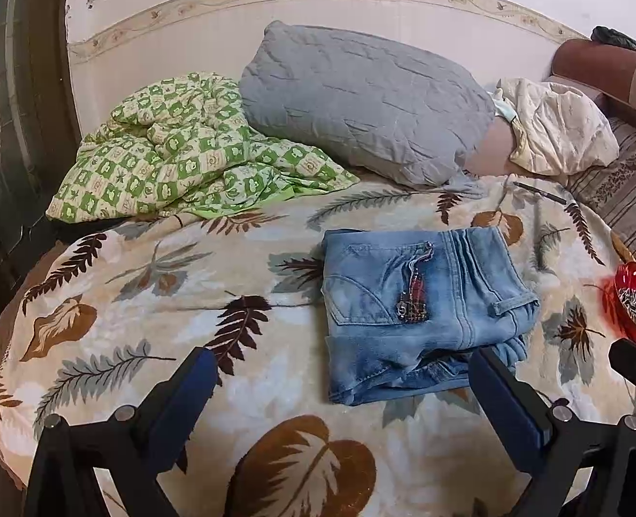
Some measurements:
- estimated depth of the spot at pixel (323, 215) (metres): 0.510
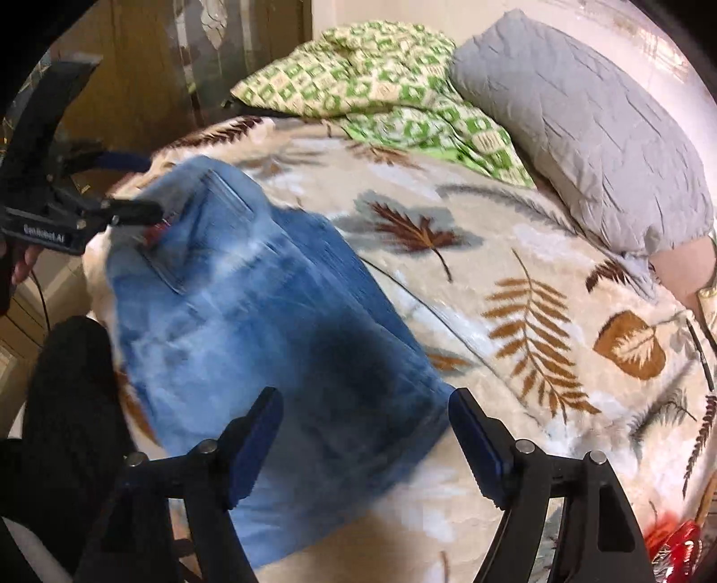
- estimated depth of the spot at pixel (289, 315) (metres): 0.186
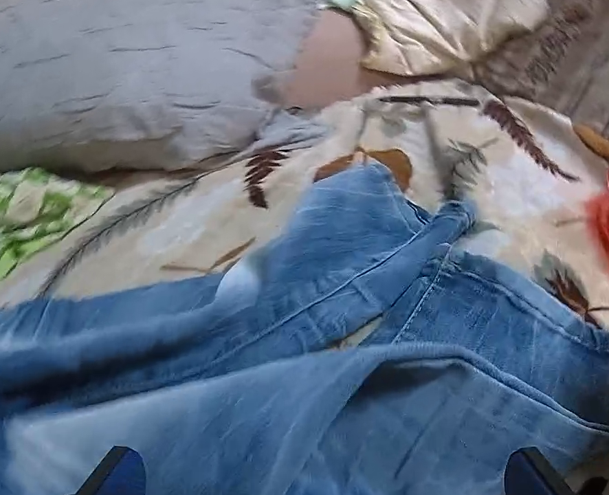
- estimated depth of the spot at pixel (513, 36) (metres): 0.596
